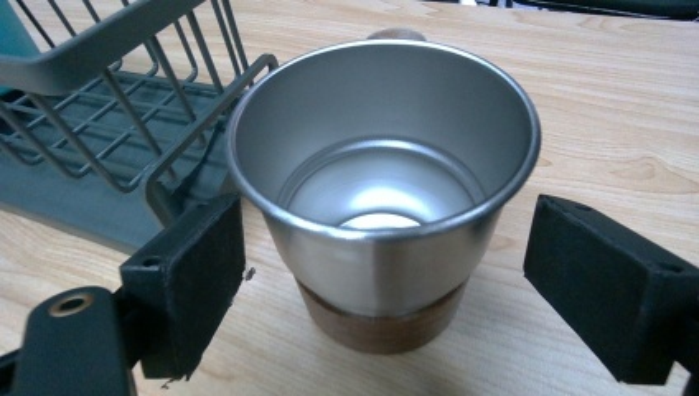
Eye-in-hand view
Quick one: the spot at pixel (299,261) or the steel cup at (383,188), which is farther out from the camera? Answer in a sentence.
Given the steel cup at (383,188) and the spot at pixel (299,261), the farther one from the lens is the steel cup at (383,188).
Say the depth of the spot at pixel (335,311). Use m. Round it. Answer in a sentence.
The estimated depth of the spot at pixel (335,311) from the camera is 0.11 m.
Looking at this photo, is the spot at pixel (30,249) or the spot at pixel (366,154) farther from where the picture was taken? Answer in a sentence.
Ranking the spot at pixel (30,249) and the spot at pixel (366,154) by depth, the farther comes out as the spot at pixel (30,249).
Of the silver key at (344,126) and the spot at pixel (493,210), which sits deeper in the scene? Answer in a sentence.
I can't tell, because I don't see any silver key.
